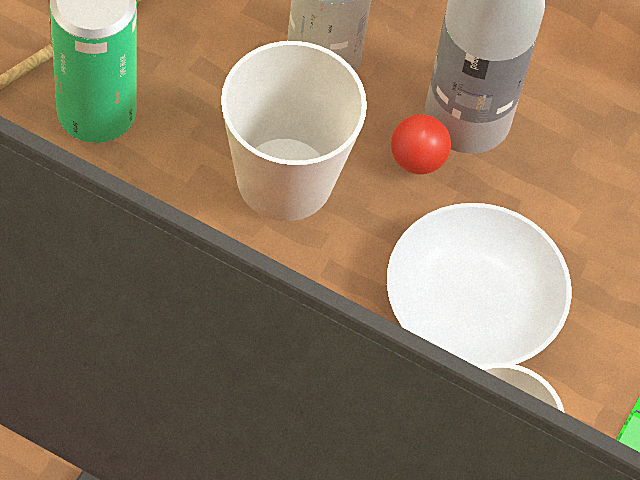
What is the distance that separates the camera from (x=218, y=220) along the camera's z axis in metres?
1.431

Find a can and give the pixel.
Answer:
(94, 67)

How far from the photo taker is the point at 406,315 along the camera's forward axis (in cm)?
139.1

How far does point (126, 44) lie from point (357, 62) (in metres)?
0.191

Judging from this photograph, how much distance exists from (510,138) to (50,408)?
43.5 cm

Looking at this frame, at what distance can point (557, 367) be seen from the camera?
4.590ft

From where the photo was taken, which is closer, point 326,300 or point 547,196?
point 326,300

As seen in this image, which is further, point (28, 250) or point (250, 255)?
point (28, 250)

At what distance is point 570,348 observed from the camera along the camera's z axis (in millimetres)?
1406

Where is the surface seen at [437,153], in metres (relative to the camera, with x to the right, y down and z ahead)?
(0.077, -0.057, 1.431)

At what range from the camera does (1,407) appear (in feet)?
4.001

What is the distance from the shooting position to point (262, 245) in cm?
142.5

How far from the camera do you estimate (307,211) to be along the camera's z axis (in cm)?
142.7

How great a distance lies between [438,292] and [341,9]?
193mm

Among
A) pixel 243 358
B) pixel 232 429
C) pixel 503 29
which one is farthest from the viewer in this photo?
pixel 503 29

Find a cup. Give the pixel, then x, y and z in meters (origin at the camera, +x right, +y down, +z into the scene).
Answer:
(292, 124), at (-0.018, -0.077, 1.447)

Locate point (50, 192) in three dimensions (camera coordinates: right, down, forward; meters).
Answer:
(-0.119, -0.021, 0.961)

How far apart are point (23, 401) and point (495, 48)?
378mm

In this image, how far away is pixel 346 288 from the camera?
4.641 feet
